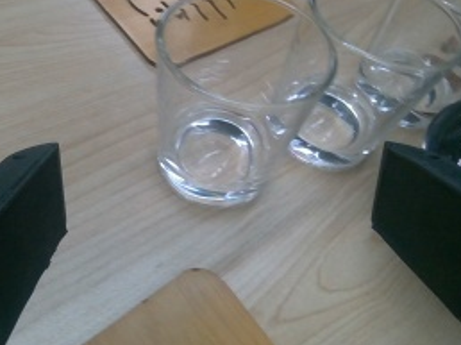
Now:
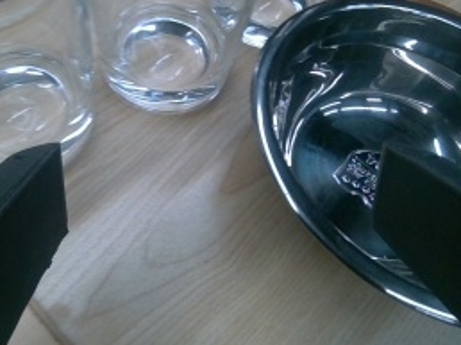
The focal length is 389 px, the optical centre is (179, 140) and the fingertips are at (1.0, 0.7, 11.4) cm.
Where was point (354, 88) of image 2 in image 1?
out of view
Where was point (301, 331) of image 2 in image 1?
out of view
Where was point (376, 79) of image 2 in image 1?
out of view
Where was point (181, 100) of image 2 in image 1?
[334, 161]
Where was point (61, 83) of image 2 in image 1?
[251, 140]
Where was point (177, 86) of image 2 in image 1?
[332, 148]
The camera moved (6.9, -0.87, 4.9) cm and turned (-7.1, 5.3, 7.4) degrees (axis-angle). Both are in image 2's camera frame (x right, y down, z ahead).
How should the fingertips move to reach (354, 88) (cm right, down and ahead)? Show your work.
Same point in image 1: out of view, so can't triangulate
Depth ~ 18.7 cm
Right of the camera = (x - centre x) * depth / focal length = (354 - 179) * 18.7 / 389 = 8.4 cm
Down from the camera = (y - centre y) * depth / focal length = (88 - 140) * 18.7 / 389 = -2.5 cm
From the fingertips = (right, down, depth) - fingertips = (8.4, -2.5, 18.7) - (1.0, 0.7, 11.4) = (7.4, -3.2, 7.3) cm
Between the fingers? no
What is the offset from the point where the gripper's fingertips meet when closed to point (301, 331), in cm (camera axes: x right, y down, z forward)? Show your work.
Same point in image 1: out of view, so can't triangulate
Depth ~ 14.3 cm
Right of the camera = (x - centre x) * depth / focal length = (301 - 179) * 14.3 / 389 = 4.5 cm
Down from the camera = (y - centre y) * depth / focal length = (331 - 140) * 14.3 / 389 = 7.0 cm
From the fingertips = (right, down, depth) - fingertips = (4.5, 7.0, 14.3) - (1.0, 0.7, 11.4) = (3.5, 6.3, 2.9) cm
Between the fingers? no
